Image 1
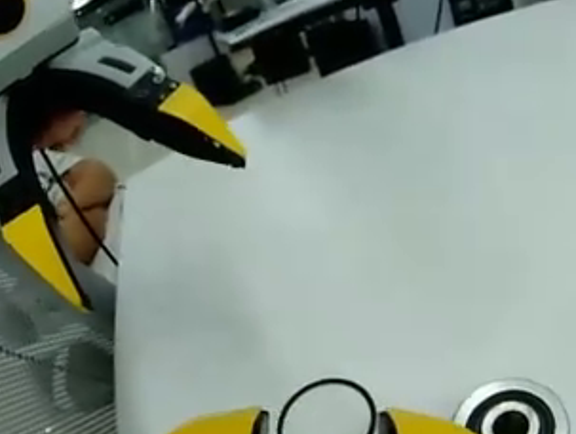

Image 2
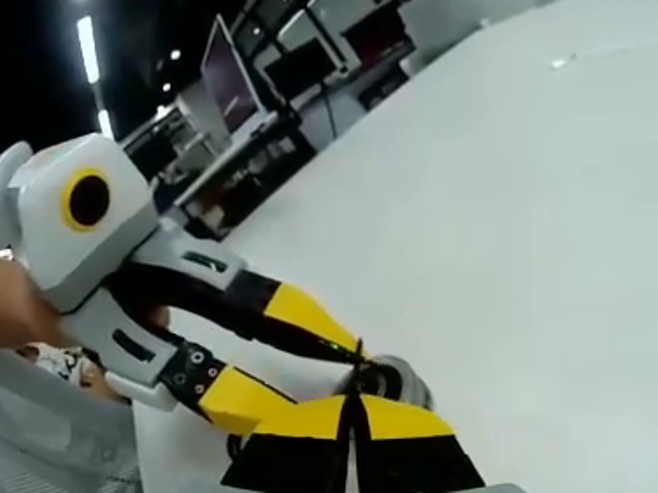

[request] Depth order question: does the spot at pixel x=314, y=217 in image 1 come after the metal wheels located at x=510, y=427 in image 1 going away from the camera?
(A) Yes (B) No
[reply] (A)
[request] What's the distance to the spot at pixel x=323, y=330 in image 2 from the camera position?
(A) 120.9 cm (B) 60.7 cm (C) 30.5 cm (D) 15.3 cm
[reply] (D)
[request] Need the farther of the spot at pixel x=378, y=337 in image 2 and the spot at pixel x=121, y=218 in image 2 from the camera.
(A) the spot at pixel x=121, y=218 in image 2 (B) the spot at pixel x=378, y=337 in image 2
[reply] (B)
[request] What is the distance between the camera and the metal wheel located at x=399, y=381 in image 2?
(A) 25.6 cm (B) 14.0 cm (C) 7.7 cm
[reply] (B)
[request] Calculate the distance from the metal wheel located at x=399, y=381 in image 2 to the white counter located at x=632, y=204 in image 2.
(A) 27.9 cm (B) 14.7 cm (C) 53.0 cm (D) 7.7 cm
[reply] (B)
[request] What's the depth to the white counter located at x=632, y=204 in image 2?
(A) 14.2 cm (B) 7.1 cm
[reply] (A)
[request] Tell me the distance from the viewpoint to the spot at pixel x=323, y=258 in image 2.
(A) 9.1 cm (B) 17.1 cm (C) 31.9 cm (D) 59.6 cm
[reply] (C)
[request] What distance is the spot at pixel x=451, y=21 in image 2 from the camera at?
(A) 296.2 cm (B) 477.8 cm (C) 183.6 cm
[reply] (C)
